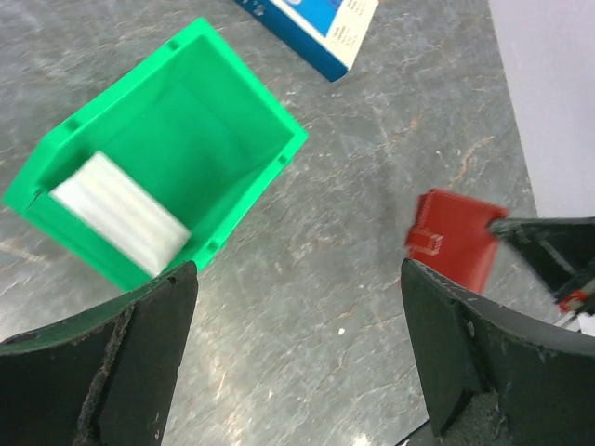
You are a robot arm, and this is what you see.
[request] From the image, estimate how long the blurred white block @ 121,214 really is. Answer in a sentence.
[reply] That's around 0.083 m.
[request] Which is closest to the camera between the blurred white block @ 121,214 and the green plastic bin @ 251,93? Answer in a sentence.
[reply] Pretty sure it's the blurred white block.
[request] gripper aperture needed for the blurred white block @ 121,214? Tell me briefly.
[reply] 0.041 m
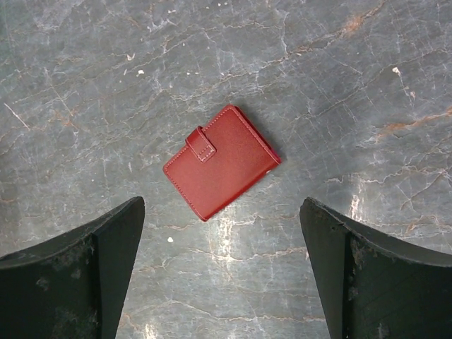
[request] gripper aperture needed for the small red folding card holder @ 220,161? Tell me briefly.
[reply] 0.106 m
